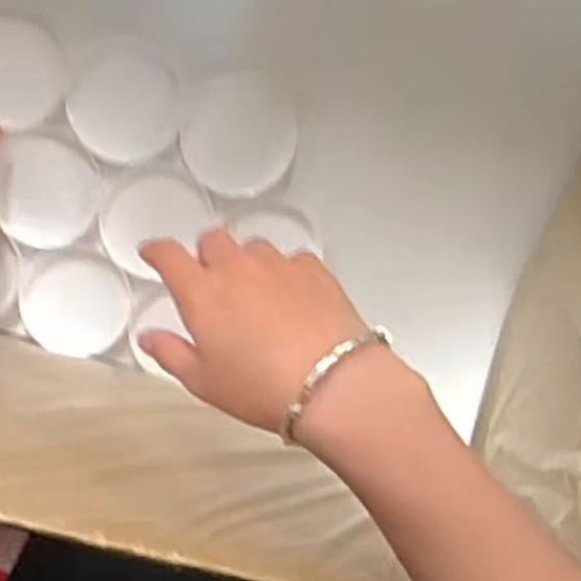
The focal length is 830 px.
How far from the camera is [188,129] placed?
575 millimetres

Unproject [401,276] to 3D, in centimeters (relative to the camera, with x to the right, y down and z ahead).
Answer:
(7.9, -0.9, 62.9)

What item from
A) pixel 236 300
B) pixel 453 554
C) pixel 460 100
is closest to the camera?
pixel 453 554

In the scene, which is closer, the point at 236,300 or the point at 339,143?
the point at 236,300

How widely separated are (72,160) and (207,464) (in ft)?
0.846

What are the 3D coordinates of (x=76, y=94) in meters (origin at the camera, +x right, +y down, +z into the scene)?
(-0.143, -0.129, 0.559)

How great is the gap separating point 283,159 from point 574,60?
0.632 ft

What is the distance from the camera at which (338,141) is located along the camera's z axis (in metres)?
0.627

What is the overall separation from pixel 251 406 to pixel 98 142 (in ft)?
0.953

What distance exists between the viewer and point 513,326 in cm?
62.8

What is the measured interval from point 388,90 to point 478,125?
6.7cm

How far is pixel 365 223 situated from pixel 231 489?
28.8cm

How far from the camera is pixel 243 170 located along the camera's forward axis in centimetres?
58.6

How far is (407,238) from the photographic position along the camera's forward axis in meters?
0.625

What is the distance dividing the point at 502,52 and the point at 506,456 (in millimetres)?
267

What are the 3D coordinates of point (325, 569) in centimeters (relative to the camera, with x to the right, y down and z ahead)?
(1.6, 12.2, 35.3)

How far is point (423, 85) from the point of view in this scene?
0.613 meters

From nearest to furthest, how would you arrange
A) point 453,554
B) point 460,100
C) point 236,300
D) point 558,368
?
point 453,554
point 236,300
point 558,368
point 460,100

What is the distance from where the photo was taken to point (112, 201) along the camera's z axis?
57.1 centimetres

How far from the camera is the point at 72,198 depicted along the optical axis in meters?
0.566

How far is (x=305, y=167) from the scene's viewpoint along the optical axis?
0.630 meters

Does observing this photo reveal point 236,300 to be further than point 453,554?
Yes
